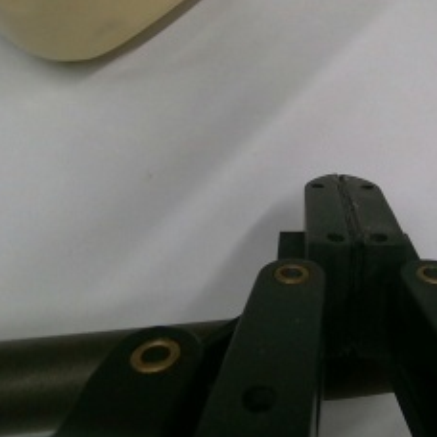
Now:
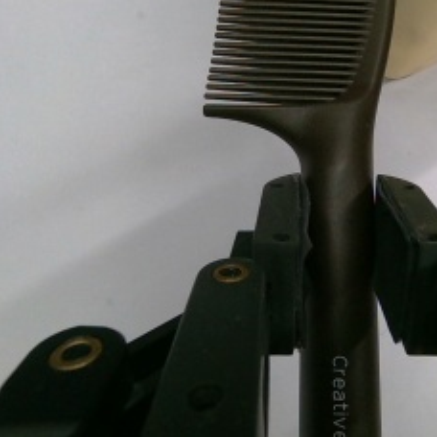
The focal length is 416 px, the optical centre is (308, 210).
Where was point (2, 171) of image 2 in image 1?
out of view
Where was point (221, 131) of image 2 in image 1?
out of view
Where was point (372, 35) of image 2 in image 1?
moved
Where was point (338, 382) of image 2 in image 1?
moved
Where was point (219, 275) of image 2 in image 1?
on the gripper
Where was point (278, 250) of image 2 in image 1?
on the gripper
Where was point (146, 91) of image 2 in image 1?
out of view
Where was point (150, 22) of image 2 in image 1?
out of view
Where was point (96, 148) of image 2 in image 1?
out of view
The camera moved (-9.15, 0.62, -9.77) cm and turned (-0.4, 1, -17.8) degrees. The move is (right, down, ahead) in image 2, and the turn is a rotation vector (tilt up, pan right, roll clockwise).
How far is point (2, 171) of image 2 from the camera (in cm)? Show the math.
Match in image 1: out of view, so can't triangulate
Depth ≈ 16.0 cm
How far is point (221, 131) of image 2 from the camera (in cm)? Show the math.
Match in image 1: out of view, so can't triangulate
Depth ≈ 18.8 cm
